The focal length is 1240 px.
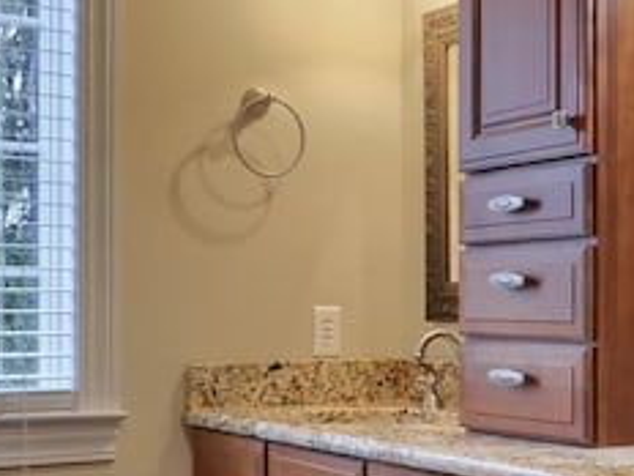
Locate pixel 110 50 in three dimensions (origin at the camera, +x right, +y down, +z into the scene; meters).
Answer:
(-0.44, -0.40, 2.80)

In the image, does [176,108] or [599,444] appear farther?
[176,108]

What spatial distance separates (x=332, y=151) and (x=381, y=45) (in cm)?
31

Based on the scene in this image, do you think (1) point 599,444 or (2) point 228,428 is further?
(2) point 228,428

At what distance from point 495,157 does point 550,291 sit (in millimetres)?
294

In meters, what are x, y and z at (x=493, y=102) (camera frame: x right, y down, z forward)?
(0.32, -0.25, 2.27)

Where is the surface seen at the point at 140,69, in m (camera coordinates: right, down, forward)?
(-0.38, -0.37, 2.84)

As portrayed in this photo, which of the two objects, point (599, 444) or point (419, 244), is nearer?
point (599, 444)

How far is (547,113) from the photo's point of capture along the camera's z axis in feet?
6.94

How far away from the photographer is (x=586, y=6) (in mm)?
2034

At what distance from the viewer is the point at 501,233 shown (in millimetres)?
2236

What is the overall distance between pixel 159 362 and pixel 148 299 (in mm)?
144

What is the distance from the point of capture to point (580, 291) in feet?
6.66

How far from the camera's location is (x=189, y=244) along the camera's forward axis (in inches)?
113

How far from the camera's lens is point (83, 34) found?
2.78 meters

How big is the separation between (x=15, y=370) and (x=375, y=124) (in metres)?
1.05

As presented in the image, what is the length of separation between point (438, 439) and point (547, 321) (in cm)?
30

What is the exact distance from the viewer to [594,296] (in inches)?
79.0

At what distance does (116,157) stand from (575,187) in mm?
1140

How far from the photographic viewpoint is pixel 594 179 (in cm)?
202

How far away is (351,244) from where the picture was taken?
308cm
